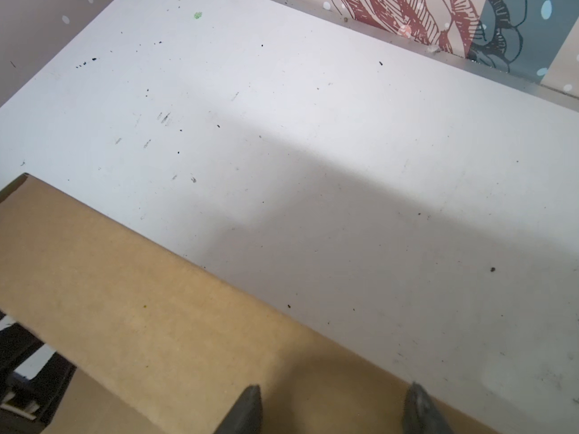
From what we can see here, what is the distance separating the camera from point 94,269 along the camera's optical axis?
13.6 centimetres

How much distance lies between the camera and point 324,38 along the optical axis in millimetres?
388

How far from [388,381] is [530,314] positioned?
0.682ft

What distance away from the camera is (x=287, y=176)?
0.326 m

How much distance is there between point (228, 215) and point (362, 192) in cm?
14.0

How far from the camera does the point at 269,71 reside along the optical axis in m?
0.389

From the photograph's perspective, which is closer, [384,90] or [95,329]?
[95,329]

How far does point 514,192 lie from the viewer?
25.7 cm

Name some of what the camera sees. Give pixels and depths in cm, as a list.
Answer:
- back wall (567,24): 26.4 cm

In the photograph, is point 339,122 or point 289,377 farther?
point 339,122

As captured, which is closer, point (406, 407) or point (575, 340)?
point (406, 407)

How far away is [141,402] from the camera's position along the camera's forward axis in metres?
0.107

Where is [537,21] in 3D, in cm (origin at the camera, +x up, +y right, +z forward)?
(18.7, 25.2, 27.9)

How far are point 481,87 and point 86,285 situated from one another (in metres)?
0.374

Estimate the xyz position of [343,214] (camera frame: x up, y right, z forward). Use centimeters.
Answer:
(0.2, 5.5, 29.3)

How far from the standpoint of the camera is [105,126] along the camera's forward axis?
420mm

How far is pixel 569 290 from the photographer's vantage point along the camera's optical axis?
0.711ft

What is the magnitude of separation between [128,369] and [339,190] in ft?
0.759
